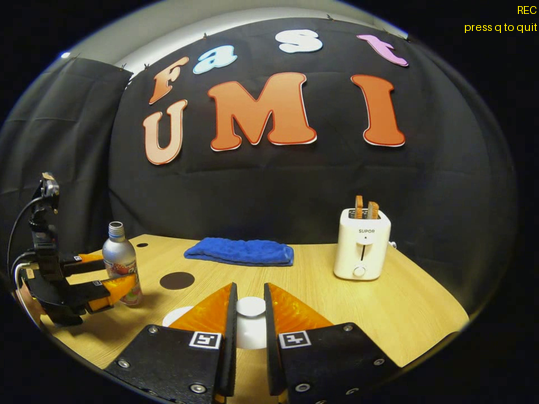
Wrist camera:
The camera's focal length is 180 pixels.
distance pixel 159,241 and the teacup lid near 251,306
732mm
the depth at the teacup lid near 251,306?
111mm
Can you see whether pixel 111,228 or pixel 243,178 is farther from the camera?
Pixel 243,178
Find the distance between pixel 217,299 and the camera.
112mm
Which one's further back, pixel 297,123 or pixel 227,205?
Pixel 227,205
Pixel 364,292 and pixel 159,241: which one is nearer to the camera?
Pixel 364,292
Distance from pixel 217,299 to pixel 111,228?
220mm
